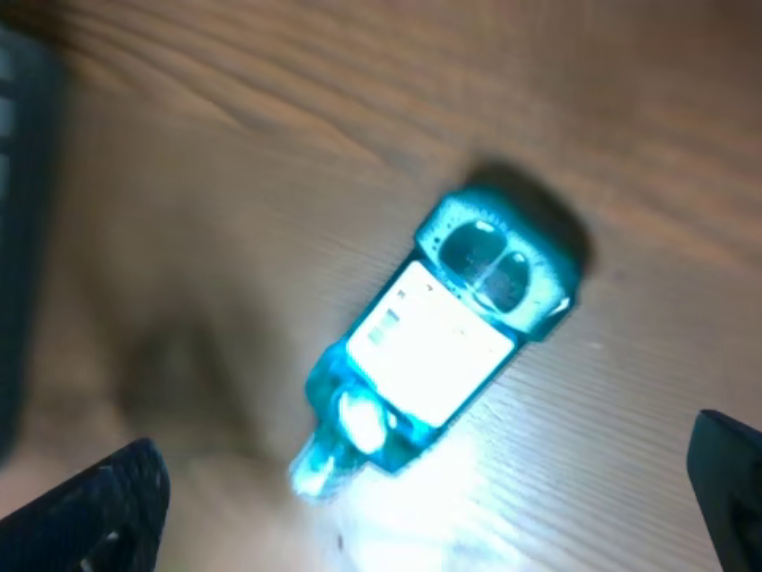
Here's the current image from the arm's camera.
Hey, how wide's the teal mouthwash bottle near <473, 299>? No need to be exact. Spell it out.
Six centimetres
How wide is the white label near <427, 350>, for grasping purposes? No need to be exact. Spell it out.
Six centimetres
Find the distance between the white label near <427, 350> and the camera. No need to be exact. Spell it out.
Twenty-three centimetres
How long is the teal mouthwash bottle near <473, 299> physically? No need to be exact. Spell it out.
Nineteen centimetres
